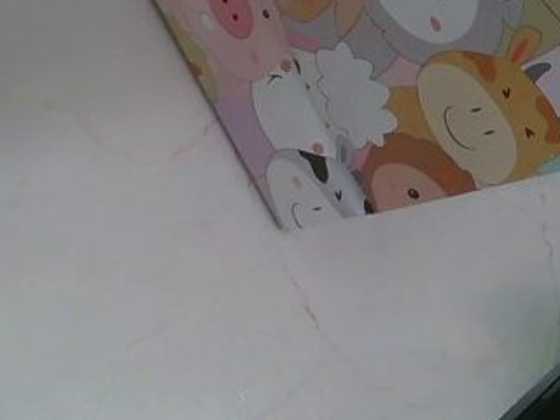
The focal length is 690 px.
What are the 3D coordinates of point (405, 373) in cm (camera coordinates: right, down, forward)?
(7.1, 9.3, 39.5)

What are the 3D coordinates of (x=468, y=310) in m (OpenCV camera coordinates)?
(0.119, 0.063, 0.440)

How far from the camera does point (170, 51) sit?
328 millimetres

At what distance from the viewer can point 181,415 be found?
30.3 centimetres

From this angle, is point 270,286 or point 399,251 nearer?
point 270,286

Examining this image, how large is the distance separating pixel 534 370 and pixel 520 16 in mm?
321

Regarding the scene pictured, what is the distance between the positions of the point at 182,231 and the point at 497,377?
0.247m

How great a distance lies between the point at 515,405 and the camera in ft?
1.497

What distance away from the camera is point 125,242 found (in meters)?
0.298

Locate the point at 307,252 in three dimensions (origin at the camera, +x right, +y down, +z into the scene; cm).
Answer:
(1.4, 2.2, 36.2)

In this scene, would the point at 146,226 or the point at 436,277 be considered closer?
the point at 146,226

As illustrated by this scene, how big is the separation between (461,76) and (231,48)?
11.0 centimetres

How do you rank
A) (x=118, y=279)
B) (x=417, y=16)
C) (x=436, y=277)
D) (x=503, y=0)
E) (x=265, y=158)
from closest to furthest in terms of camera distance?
(x=503, y=0) < (x=417, y=16) < (x=118, y=279) < (x=265, y=158) < (x=436, y=277)

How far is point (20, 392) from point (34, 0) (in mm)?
161

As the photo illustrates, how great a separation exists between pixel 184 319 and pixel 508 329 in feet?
0.820

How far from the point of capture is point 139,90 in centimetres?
31.4

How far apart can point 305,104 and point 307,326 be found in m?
0.117

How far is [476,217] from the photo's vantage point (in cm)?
46.1

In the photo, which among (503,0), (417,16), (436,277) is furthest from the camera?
(436,277)

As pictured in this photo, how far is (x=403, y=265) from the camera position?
0.407 m

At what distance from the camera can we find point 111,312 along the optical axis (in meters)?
0.289

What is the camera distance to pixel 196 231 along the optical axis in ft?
1.057

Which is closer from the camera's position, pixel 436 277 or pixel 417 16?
pixel 417 16
